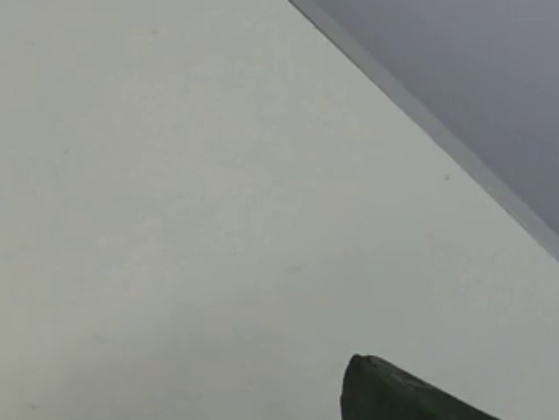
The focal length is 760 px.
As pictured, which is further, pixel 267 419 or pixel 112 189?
pixel 112 189

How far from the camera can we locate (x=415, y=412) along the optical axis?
0.384 feet

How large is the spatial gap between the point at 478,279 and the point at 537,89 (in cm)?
9.8

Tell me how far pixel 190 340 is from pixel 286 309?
36 millimetres

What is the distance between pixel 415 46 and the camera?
38.8 centimetres

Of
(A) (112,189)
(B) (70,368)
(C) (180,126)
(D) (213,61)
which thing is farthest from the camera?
(D) (213,61)

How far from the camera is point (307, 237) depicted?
0.289 meters

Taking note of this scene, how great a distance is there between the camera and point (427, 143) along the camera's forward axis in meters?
0.330

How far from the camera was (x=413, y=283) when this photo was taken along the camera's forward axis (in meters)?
0.284

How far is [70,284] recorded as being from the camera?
0.855 ft

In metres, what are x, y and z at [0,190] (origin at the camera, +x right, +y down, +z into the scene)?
(-0.108, -0.008, 0.282)

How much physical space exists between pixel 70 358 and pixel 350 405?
0.411 ft

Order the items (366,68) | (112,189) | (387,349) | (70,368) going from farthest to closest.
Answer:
(366,68), (112,189), (387,349), (70,368)

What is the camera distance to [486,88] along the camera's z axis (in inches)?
14.28

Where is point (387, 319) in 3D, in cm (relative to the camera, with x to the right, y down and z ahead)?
(3.6, 3.9, 27.2)

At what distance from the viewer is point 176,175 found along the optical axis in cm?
30.0

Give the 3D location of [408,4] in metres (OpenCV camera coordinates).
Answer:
(0.058, -0.096, 0.384)

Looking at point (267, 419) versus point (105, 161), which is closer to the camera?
point (267, 419)

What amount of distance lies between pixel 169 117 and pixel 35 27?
0.279ft

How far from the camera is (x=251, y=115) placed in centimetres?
32.7

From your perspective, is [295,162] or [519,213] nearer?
[295,162]

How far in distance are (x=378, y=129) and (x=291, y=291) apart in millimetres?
92

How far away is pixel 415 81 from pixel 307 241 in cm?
13.9
